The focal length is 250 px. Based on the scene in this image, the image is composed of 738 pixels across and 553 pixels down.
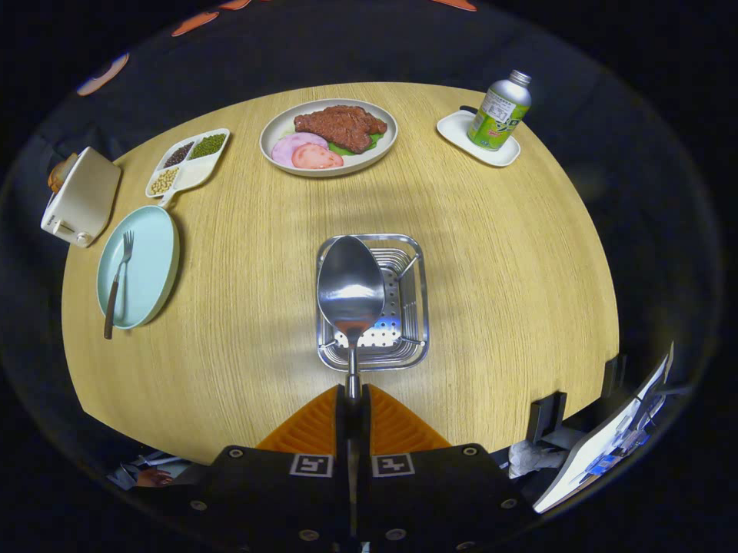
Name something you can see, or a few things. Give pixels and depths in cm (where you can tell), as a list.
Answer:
- white board (593, 453)
- round wooden table (509, 253): 30.1 cm
- black cloth wall (393, 46)

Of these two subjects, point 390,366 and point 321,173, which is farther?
point 321,173

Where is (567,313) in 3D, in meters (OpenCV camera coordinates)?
(0.295, 0.058, 0.282)

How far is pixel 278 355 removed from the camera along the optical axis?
0.264m

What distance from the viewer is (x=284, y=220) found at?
301mm

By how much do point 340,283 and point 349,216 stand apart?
0.179 metres

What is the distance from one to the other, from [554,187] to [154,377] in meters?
0.771

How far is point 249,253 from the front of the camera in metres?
0.291

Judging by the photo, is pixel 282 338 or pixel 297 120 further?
pixel 297 120

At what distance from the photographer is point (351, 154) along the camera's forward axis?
0.320 m

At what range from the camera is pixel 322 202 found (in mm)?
307

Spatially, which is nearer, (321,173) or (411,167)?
(321,173)

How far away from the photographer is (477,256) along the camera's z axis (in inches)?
11.73

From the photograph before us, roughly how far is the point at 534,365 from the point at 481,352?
94 mm

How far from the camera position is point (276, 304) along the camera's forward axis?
0.278 meters

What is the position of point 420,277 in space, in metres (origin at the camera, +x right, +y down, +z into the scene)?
(0.060, 0.001, 0.287)

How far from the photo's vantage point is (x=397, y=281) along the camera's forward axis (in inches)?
11.15

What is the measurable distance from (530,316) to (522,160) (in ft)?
1.063
